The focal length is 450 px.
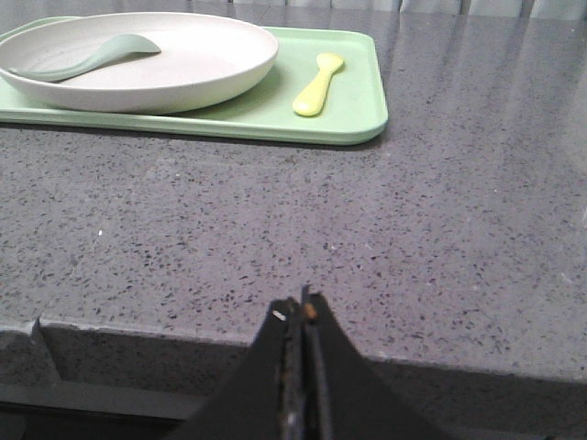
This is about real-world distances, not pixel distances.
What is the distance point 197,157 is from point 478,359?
0.658 feet

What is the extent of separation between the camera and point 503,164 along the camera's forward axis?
0.966 feet

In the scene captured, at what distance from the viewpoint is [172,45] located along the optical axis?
1.537 ft

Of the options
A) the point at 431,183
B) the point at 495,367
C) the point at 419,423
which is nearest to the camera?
the point at 419,423

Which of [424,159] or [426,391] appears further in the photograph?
[424,159]

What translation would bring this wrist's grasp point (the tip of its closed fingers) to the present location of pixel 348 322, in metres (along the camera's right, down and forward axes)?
(0.020, 0.014, 0.066)

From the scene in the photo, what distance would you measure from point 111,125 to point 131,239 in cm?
12.4

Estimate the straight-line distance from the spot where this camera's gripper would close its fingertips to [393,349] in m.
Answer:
0.069

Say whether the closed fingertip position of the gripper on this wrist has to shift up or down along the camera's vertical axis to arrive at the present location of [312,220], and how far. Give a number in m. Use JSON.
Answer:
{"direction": "up", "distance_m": 0.026}

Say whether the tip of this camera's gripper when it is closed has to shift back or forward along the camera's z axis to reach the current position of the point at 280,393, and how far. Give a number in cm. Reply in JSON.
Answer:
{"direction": "back", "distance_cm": 4.4}

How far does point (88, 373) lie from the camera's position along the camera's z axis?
18.8 centimetres

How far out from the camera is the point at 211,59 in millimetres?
448

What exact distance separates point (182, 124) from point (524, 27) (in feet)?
1.773

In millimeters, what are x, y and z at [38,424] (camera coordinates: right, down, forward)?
(-115, 99, 208)

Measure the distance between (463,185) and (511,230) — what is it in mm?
45

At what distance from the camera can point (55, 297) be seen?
19.0cm

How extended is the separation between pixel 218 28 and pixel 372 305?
1.221ft

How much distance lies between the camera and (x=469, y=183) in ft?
0.898

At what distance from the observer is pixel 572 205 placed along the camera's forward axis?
0.256 meters

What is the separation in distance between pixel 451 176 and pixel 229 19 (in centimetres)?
29.7

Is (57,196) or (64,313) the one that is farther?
(57,196)

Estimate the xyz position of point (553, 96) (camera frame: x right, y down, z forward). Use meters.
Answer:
(0.230, -0.099, 0.399)

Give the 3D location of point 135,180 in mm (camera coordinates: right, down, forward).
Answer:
(-92, -17, 267)

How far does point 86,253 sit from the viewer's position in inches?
8.40

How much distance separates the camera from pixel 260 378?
0.253ft

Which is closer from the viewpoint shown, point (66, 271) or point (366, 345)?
point (366, 345)

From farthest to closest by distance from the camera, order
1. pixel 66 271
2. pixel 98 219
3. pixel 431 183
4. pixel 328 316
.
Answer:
pixel 431 183
pixel 98 219
pixel 66 271
pixel 328 316
